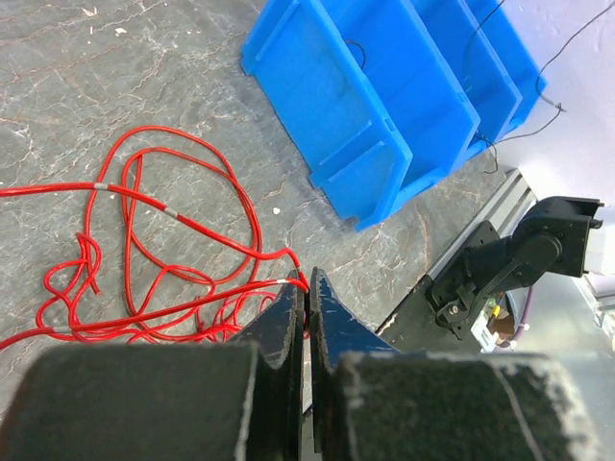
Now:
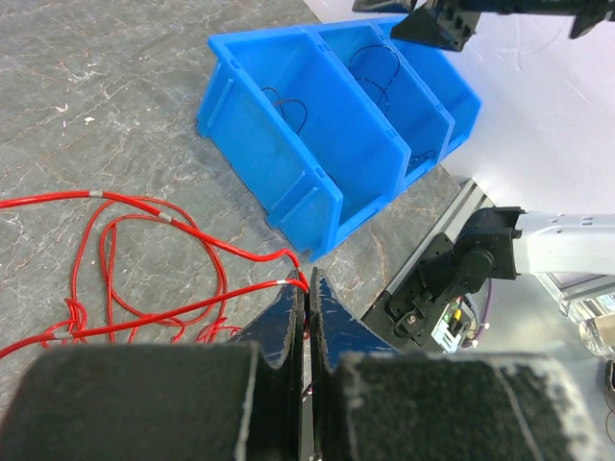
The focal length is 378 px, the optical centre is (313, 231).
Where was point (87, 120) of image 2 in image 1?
[118, 31]
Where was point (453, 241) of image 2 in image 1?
[498, 230]
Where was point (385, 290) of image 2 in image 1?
[427, 274]
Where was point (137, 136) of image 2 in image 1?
[174, 60]
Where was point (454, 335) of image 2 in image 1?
[491, 333]
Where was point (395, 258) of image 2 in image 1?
[438, 241]
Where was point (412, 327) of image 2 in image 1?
[453, 318]
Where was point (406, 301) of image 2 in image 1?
[449, 289]
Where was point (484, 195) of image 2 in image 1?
[529, 188]
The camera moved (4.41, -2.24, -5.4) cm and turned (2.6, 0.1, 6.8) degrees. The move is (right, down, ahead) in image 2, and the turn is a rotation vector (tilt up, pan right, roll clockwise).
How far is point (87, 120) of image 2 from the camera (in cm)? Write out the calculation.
In image 1: (118, 31)
Lens distortion: small
Corrected for the turn = (118, 31) rotated by (-2.6, -0.1, -6.8) degrees = (100, 76)
Parallax in y = 76 - 120 = -44 px
Pixels from centre = 76 - 231 = -155 px
Depth = (focal length * move down - pixels from centre * move ahead) / parallax = (378 * (-2.24) - (-155) * (-5.4)) / (-44) = (-846.72 - 837) / (-44) = -1683.72 / (-44) = 38.3 cm
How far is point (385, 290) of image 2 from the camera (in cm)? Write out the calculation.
In image 1: (427, 274)
Lens distortion: small
Corrected for the turn = (427, 274) rotated by (-2.6, -0.1, -6.8) degrees = (432, 278)
Parallax in x = 432 - 385 = 47 px
Pixels from centre = 432 - 313 = 119 px
Depth = (focal length * move right - pixels from centre * move ahead) / parallax = (378 * 4.41 - 119 * (-5.4)) / 47 = (1666.98 - (-642.6)) / 47 = 2309.58 / 47 = 49.1 cm
